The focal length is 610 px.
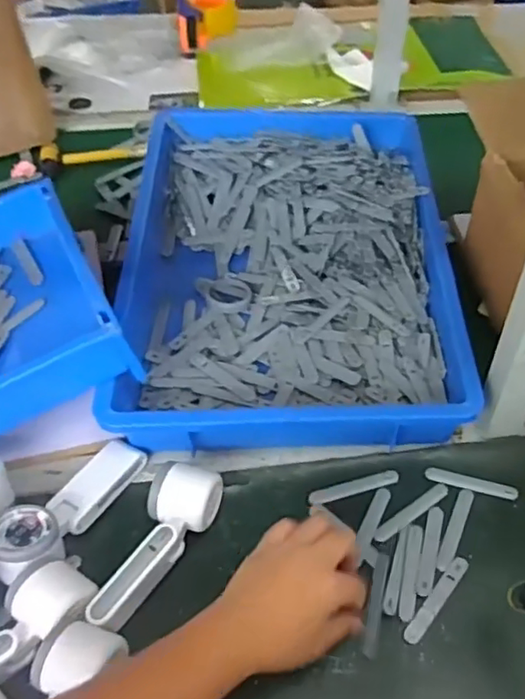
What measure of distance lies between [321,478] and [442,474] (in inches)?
5.11

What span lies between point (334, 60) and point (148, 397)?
33.81 inches

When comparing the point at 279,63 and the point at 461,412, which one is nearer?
the point at 461,412

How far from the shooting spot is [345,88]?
118.4 cm

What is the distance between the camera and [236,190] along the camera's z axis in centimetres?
91.3

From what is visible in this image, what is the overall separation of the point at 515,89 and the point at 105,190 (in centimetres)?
59.4

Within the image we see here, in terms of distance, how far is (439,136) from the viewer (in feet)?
3.567

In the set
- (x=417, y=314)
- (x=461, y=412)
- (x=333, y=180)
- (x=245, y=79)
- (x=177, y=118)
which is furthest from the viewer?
(x=245, y=79)

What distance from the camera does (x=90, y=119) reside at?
1141 millimetres

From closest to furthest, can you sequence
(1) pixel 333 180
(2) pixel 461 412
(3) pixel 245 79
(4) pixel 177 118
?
1. (2) pixel 461 412
2. (1) pixel 333 180
3. (4) pixel 177 118
4. (3) pixel 245 79

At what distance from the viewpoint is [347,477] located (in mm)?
616

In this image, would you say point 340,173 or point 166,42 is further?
point 166,42

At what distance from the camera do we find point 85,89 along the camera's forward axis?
49.01 inches

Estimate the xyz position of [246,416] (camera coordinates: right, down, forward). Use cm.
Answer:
(-1.3, 7.2, 62.7)

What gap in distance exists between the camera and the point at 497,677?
19.11 inches

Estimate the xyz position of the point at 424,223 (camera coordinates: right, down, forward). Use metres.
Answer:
(0.211, -0.156, 0.794)

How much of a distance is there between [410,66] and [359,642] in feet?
3.635

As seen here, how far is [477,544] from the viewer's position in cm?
55.5

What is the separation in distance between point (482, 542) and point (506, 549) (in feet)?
0.078

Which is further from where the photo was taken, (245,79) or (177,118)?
(245,79)

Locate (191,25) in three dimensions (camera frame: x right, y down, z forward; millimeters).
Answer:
(-120, -601, 1308)

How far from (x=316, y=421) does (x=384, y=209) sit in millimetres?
337

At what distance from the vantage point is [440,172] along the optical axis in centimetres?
111.0
